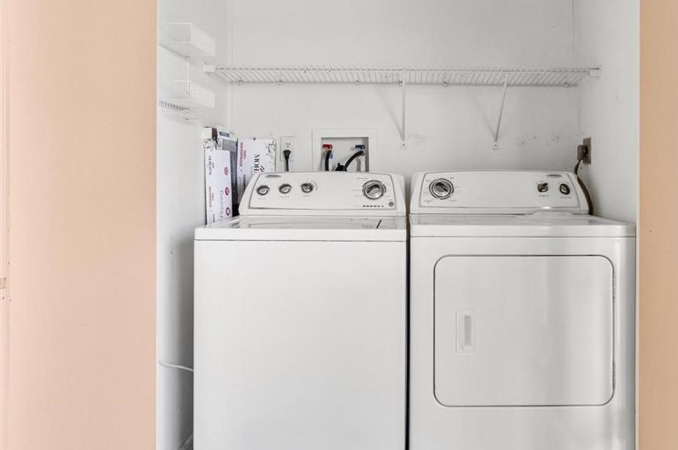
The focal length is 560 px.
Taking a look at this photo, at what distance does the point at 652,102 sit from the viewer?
4.70ft

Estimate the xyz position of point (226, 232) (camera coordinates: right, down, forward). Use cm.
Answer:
(-35, 2, 186)

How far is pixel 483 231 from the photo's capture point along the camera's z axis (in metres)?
1.78

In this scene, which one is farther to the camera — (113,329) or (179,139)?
(179,139)

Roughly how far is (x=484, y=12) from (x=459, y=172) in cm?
79

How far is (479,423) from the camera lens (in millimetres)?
1816

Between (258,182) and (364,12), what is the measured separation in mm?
941

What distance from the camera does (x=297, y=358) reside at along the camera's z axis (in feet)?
6.09

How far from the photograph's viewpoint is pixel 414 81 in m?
2.53

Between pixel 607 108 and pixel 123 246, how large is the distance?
177cm

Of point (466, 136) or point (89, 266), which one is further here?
point (466, 136)

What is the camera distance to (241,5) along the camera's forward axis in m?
2.61

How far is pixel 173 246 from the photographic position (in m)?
2.01

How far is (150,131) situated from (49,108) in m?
0.49

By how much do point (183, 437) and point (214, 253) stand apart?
0.83 meters

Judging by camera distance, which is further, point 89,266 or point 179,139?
point 179,139

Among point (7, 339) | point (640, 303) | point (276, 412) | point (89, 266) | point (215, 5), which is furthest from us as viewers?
point (215, 5)

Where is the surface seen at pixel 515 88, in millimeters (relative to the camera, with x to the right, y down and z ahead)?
(829, -638, 2521)

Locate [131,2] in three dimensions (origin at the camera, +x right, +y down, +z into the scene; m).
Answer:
(-0.52, -0.57, 1.49)

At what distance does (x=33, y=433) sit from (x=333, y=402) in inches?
35.9

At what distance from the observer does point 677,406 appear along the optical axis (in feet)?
4.37

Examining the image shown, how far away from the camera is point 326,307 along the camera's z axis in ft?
6.02

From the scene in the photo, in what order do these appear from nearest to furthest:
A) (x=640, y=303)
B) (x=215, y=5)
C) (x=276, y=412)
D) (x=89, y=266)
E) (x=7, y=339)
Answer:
(x=7, y=339)
(x=89, y=266)
(x=640, y=303)
(x=276, y=412)
(x=215, y=5)
